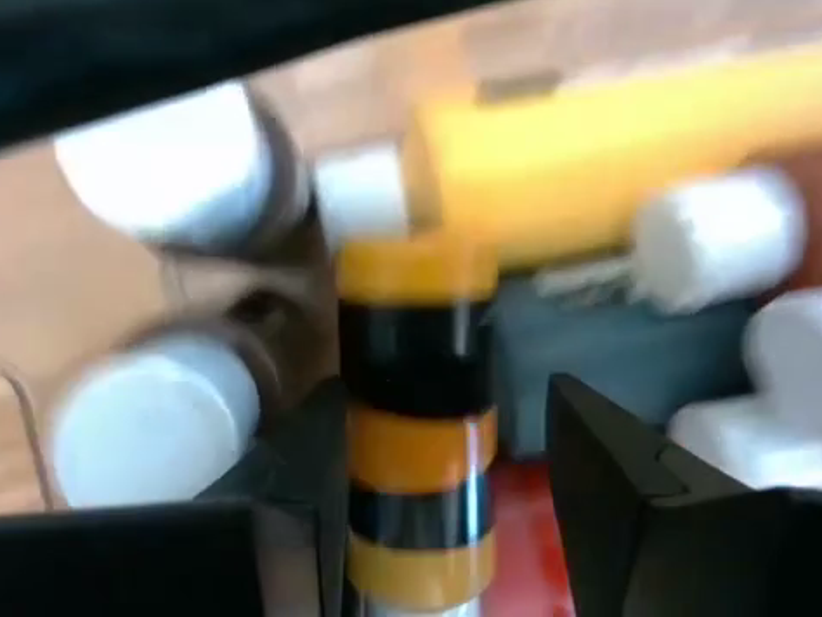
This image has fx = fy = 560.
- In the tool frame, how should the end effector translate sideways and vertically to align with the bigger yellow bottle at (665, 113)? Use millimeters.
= right by 48, up by 54
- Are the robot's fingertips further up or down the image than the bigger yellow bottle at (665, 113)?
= down
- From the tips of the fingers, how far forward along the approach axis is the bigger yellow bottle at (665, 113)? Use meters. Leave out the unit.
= 0.03
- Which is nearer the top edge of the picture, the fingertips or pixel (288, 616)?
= the fingertips
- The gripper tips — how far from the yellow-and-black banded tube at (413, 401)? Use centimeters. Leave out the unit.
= 1
